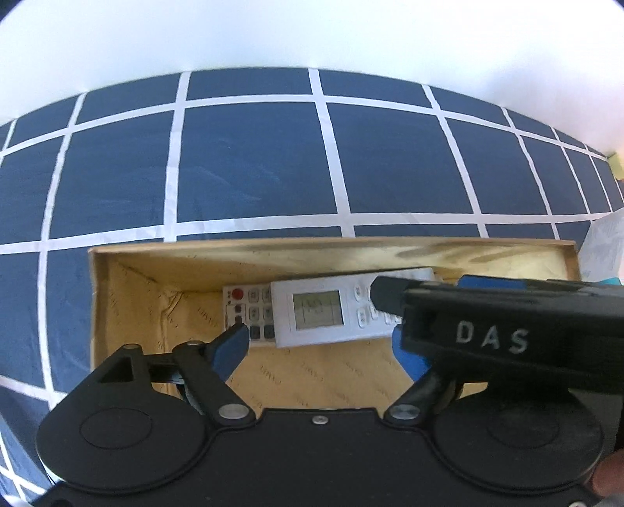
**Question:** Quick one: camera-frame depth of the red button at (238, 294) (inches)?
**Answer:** 8.0 in.

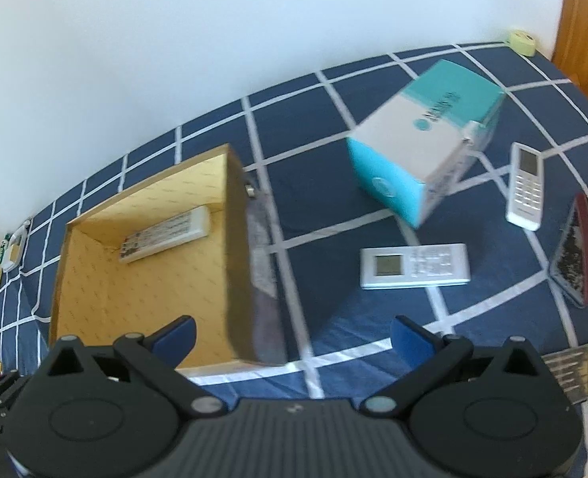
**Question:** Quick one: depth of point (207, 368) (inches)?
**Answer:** 9.2 in.

